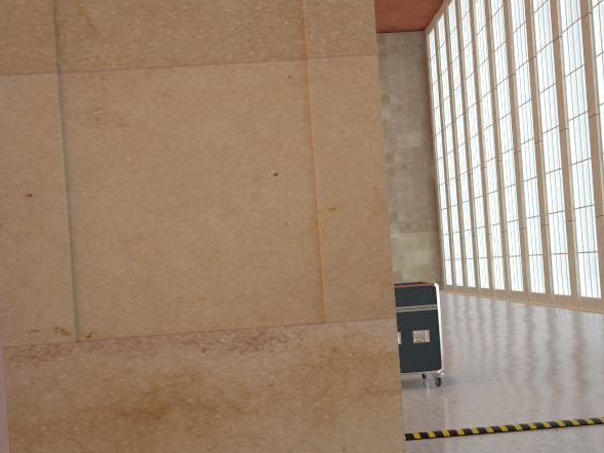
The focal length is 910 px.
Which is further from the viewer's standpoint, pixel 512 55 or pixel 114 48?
pixel 512 55

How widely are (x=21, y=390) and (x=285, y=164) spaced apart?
2661 millimetres

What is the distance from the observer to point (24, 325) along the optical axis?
6956mm

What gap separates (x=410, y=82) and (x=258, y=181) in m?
56.1

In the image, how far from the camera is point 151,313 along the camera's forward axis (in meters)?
7.02

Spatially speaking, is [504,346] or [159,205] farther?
[504,346]

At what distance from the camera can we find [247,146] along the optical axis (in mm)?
7108

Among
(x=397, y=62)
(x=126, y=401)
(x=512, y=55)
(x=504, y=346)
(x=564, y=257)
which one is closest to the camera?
(x=126, y=401)

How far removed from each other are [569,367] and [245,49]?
928cm

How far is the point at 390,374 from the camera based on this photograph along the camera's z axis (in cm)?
703

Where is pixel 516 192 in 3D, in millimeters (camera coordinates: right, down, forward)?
(9895, -1583, 41688)

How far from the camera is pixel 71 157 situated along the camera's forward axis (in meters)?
7.06

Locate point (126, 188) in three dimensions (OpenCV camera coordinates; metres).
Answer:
(-1.35, -0.29, 7.06)

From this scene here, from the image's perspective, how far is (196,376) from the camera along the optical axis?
698 cm

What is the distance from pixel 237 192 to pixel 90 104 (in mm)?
1309

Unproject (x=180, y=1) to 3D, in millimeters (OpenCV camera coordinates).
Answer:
(-935, -1740, 7142)

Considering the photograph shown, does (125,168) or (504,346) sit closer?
(125,168)

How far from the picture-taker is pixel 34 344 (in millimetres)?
6948

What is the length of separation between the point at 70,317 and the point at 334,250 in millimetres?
2089

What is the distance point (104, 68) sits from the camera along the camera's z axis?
7096 millimetres

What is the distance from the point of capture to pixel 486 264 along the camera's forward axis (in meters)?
48.9

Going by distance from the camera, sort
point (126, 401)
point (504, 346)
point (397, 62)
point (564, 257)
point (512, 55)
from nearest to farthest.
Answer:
point (126, 401), point (504, 346), point (564, 257), point (512, 55), point (397, 62)

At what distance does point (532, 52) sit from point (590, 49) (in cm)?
669
